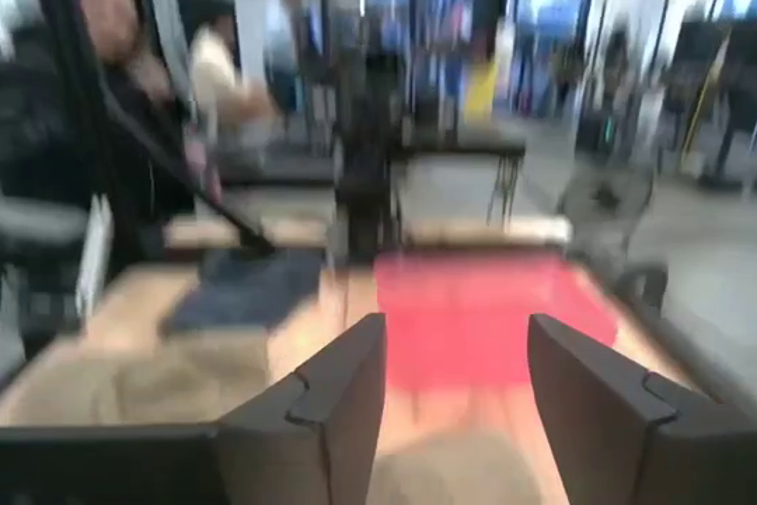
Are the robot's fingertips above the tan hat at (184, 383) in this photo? Yes.
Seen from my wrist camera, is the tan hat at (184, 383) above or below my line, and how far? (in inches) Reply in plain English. The tan hat at (184, 383) is 7.9 inches down.
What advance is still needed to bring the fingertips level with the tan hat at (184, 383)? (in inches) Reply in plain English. 9.8 inches or so.
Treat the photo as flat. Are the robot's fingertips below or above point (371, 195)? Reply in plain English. In the photo, the robot's fingertips are below point (371, 195).
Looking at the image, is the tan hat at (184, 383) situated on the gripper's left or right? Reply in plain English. I'd say left.
